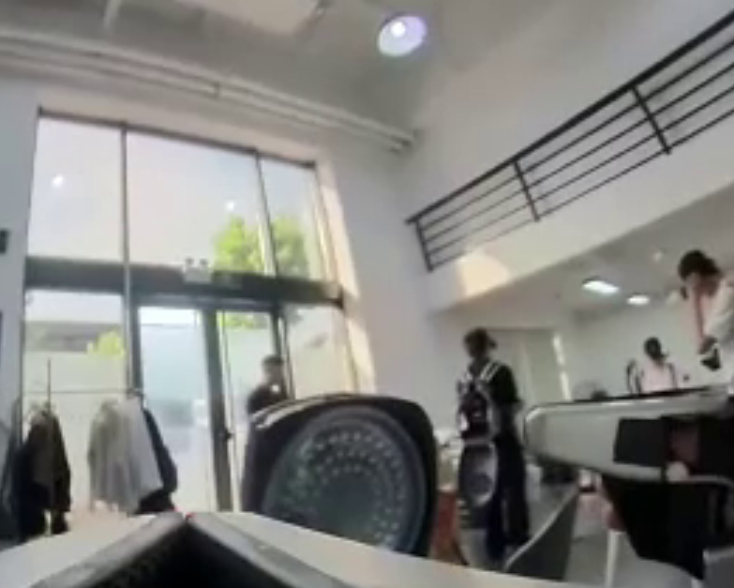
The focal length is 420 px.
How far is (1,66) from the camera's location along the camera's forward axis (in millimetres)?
2753

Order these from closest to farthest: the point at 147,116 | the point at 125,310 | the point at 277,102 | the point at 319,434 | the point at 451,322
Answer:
the point at 319,434
the point at 125,310
the point at 147,116
the point at 277,102
the point at 451,322

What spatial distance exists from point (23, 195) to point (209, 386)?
2.37 m

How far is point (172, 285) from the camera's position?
3.62 m

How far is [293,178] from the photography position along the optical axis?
533.8cm

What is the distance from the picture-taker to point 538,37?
480.1cm

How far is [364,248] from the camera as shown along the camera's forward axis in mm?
5299

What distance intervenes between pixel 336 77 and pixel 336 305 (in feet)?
11.02

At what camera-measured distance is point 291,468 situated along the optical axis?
42.0cm

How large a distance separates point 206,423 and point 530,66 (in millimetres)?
5179

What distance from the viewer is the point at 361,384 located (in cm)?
481.0

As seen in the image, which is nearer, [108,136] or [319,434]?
[319,434]

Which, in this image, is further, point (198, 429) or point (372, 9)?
point (372, 9)

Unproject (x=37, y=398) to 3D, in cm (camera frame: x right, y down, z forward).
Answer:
(-235.7, 80.7, 244.9)

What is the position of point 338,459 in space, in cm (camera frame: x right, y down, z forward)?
(-2.3, 18.3, 46.9)

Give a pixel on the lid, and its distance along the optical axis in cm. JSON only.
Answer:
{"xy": [355, 465], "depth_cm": 48.4}

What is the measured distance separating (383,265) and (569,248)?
2.05 m

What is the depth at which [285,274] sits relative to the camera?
4705 mm
